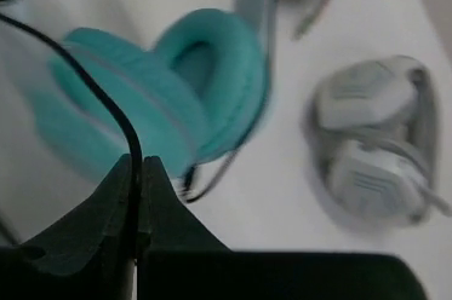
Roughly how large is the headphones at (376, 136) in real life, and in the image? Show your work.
Actual size ~ 16.9 cm
Edges: (365, 61), (389, 223)
Size in the image = sqrt((389 - 365)**2 + (223 - 61)**2) = 164 px
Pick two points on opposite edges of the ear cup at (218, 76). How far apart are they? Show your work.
Actual size ~ 7.7 cm
Edges: (191, 12), (243, 133)
Size in the image = sqrt((243 - 191)**2 + (133 - 12)**2) = 132 px
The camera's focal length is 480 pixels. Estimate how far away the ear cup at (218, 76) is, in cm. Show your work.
Depth = focal length * actual size / size in the image = 480 * 7.7 / 132 = 28.0 cm
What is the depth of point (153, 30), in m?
0.410
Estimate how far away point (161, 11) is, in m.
0.420
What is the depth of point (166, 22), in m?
0.421
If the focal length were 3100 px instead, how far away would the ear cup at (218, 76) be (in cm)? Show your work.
Depth = focal length * actual size / size in the image = 3100 * 7.7 / 132 = 180.8 cm
